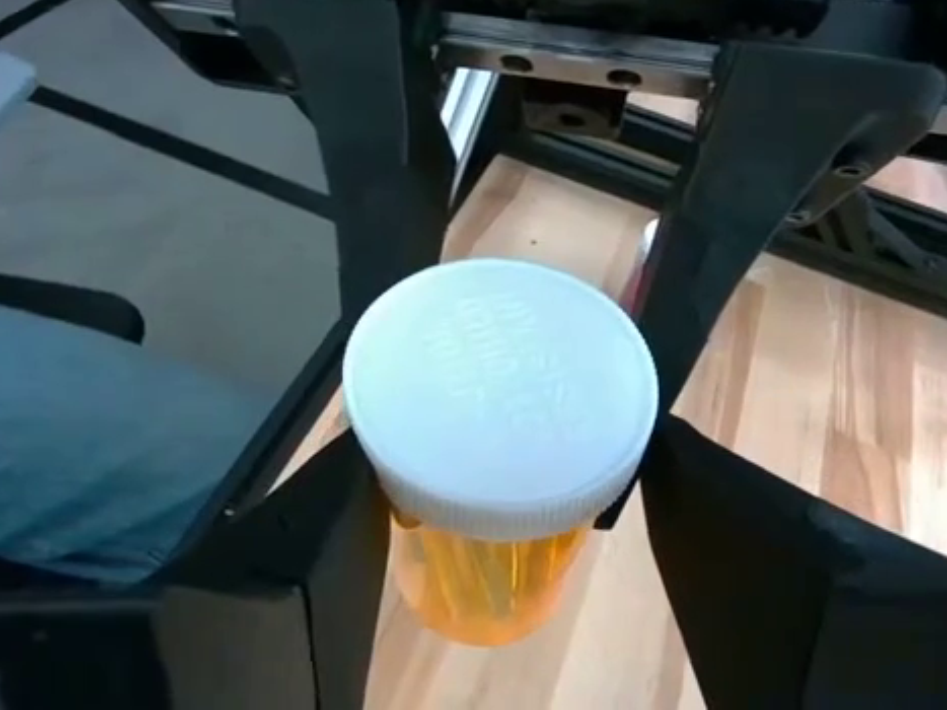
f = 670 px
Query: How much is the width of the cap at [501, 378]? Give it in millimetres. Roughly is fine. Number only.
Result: 42
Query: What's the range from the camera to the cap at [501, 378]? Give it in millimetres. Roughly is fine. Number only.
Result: 90
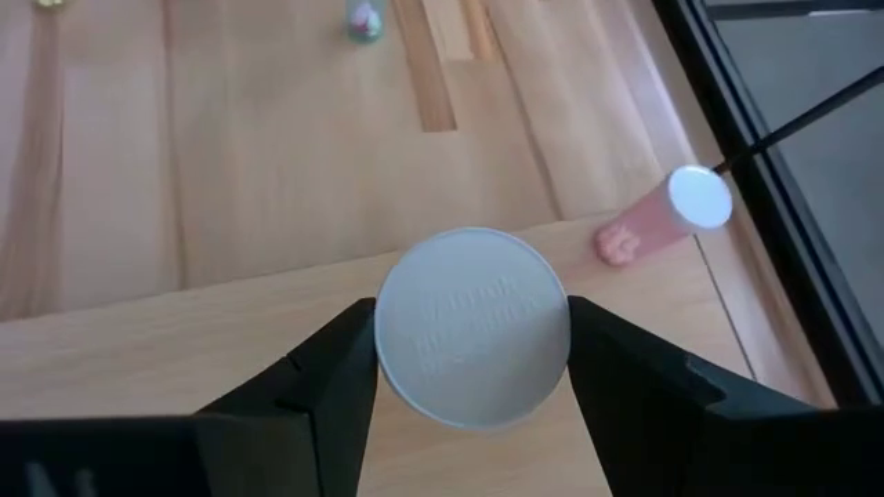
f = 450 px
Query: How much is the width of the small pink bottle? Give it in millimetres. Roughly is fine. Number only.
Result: 24
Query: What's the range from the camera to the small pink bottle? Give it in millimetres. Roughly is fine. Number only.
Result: 164
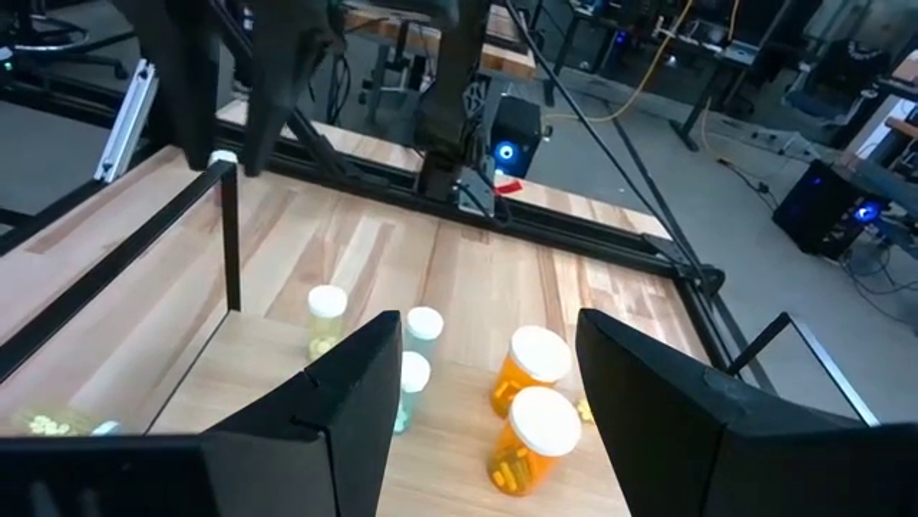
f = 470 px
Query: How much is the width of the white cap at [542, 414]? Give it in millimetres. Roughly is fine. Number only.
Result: 45
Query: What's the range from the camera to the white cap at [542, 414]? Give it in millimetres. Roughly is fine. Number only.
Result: 288
